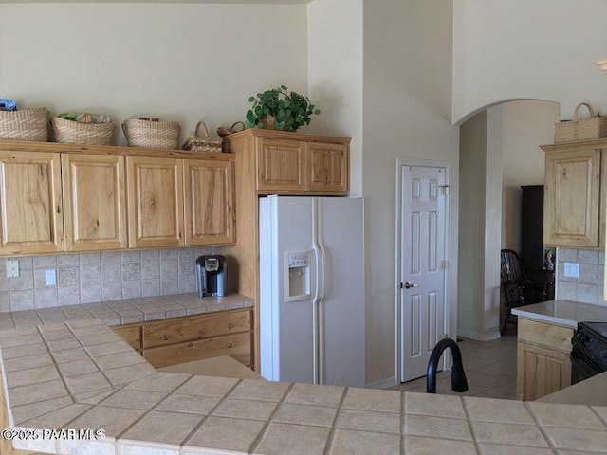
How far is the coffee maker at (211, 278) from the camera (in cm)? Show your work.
Opposite edges: (211, 254), (211, 296)
Real size ≈ 33.8 cm
Size in pixels = 296 - 254 = 42 px
Focal length ≈ 470 px
Distance from the camera = focal length * real size / size in pixels = 470 * 33.8 / 42 = 378.2 cm
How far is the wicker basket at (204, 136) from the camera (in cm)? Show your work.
Opposite edges: (182, 146), (222, 146)
Real size ≈ 32.3 cm
Size in pixels = 222 - 182 = 40 px
Distance from the camera = focal length * real size / size in pixels = 470 * 32.3 / 40 = 379.5 cm
